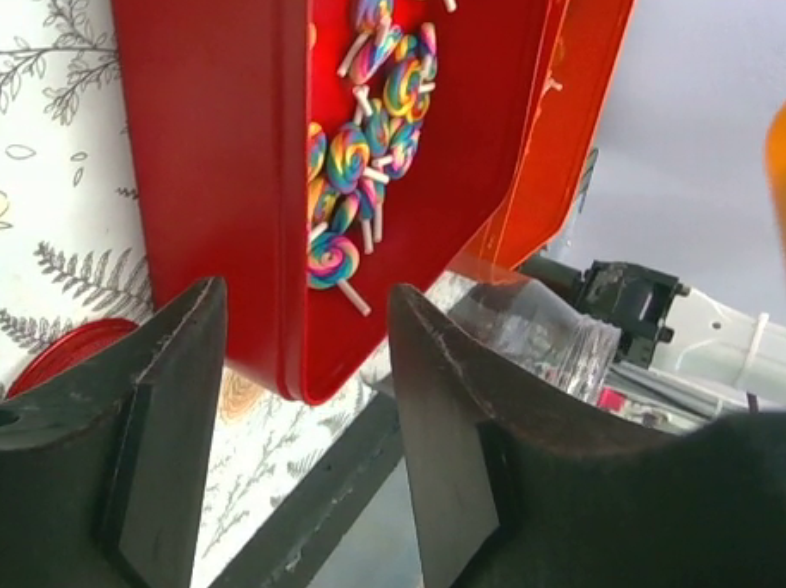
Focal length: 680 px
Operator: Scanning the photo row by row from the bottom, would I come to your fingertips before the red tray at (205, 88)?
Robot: yes
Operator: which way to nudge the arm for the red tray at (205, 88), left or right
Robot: left
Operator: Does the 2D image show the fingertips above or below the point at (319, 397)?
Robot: above
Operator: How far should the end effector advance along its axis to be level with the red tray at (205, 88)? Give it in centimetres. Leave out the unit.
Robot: 4.8
